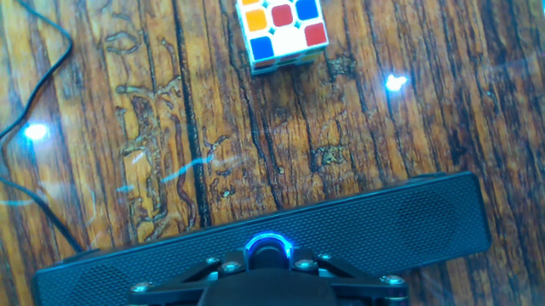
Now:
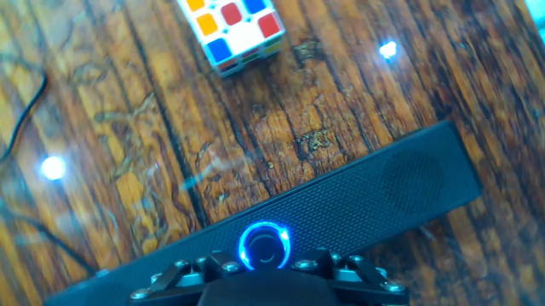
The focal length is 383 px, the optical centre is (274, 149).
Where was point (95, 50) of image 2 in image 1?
[133, 21]
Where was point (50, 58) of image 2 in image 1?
[86, 18]
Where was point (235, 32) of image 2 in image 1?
[280, 34]
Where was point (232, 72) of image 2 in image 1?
[263, 72]
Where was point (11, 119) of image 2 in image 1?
[31, 72]
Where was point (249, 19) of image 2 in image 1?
[297, 25]
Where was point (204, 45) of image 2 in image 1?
[247, 40]
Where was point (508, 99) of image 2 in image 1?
[521, 152]
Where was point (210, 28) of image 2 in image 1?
[258, 25]
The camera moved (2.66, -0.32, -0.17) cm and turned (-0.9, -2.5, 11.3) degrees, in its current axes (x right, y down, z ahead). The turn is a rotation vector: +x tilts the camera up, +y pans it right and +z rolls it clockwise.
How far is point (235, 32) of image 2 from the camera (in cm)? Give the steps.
In image 1: (280, 34)
Lens distortion: small
Corrected for the turn = (280, 34) rotated by (0.9, 2.5, -11.3) degrees = (273, 27)
Disparity in x = 273 − 235 = 38 px
Pixels from centre = 273 − 274 = -1 px
Depth = (focal length × move right − pixels from centre × move ahead) ÷ disparity = (383 × 2.66 − (-1) × (-0.17)) ÷ 38 = (1018.78 − 0.17) ÷ 38 = 1018.61 ÷ 38 = 26.8 cm
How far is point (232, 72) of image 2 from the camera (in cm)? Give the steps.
In image 1: (263, 72)
Lens distortion: small
Corrected for the turn = (263, 72) rotated by (0.9, 2.5, -11.3) degrees = (264, 68)
Disparity in x = 264 − 232 = 32 px
Pixels from centre = 264 − 274 = -10 px
Depth = (focal length × move right − pixels from centre × move ahead) ÷ disparity = (383 × 2.66 − (-10) × (-0.17)) ÷ 32 = (1018.78 − 1.7) ÷ 32 = 1017.08 ÷ 32 = 31.8 cm
